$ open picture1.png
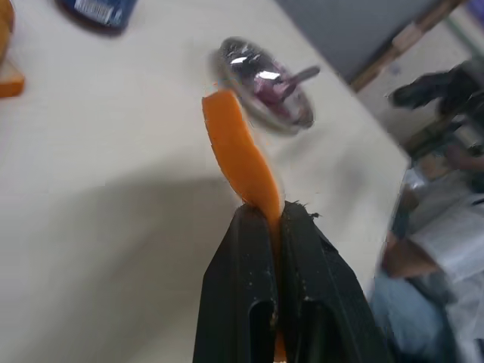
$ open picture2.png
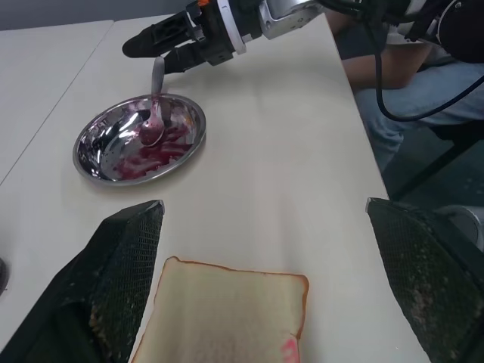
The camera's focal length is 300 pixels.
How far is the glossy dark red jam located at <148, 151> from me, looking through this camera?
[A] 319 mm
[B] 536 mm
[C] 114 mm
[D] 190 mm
[A]

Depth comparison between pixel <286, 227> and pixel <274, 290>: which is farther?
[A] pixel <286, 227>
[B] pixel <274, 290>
[A]

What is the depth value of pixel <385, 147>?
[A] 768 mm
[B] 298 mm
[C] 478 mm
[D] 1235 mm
[A]

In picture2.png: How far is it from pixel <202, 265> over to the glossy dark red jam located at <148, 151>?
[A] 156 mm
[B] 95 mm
[A]

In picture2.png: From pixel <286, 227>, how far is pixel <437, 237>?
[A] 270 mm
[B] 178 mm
[B]

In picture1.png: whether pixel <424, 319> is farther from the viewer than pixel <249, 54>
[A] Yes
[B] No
[A]

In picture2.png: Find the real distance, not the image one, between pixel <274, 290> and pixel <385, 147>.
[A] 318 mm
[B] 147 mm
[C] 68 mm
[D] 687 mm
[D]

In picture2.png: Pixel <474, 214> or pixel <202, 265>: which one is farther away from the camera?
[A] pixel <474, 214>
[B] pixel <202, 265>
[A]

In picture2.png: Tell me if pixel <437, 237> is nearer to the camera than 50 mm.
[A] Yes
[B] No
[B]

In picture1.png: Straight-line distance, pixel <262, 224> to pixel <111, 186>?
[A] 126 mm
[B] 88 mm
[A]

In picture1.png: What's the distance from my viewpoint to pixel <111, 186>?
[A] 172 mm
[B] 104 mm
[A]

